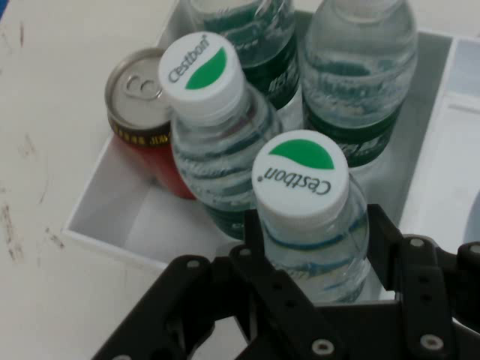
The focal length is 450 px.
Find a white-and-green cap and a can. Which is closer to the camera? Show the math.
White-and-green cap: pixel (200, 74), depth ≈ 17.5 cm
Can: pixel (137, 108), depth ≈ 25.7 cm
Comparison: 17.5 < 25.7
Answer: white-and-green cap
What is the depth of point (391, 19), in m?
0.196
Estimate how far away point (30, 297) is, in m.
0.348
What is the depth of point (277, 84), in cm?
30.1
